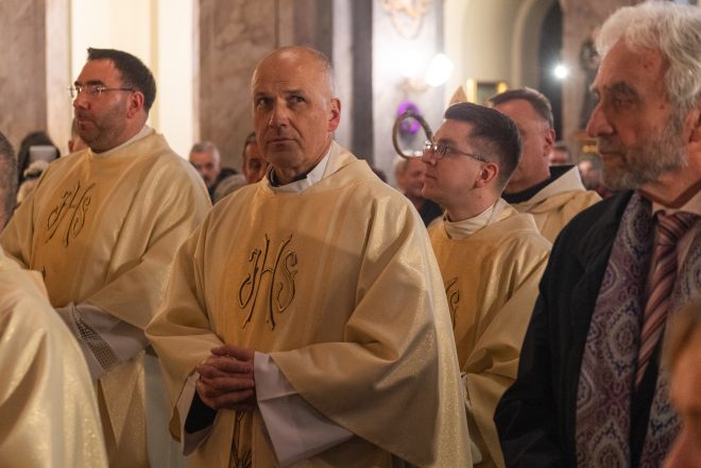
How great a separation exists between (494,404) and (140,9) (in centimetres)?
1208

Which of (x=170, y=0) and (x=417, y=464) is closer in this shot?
(x=417, y=464)

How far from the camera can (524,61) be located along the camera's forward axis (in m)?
16.8

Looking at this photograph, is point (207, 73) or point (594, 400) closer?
point (594, 400)

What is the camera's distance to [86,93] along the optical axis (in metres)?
5.28

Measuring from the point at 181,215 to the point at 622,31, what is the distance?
8.98ft

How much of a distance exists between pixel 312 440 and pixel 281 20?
6.61 metres

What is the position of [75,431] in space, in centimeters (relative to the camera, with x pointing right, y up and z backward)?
(-56, -40, -246)

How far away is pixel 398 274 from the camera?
3.52 meters

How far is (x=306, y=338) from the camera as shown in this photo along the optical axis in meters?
3.62

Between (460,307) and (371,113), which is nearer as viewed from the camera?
(460,307)

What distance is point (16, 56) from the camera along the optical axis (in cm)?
903

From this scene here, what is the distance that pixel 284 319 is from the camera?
367 cm

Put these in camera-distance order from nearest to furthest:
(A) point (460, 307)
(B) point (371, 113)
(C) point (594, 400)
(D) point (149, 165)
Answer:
(C) point (594, 400) < (A) point (460, 307) < (D) point (149, 165) < (B) point (371, 113)

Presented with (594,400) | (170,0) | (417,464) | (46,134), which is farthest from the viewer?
(170,0)

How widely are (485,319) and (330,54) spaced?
19.8 ft

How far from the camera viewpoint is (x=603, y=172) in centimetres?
271

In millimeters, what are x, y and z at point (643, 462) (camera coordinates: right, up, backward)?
(622, -484, -2572)

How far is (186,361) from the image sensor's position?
3660mm

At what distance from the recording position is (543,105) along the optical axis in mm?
5281

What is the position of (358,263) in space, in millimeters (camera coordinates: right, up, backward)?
(24, -88, -3650)

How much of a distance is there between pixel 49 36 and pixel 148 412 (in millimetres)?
4859

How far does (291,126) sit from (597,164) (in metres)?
5.86
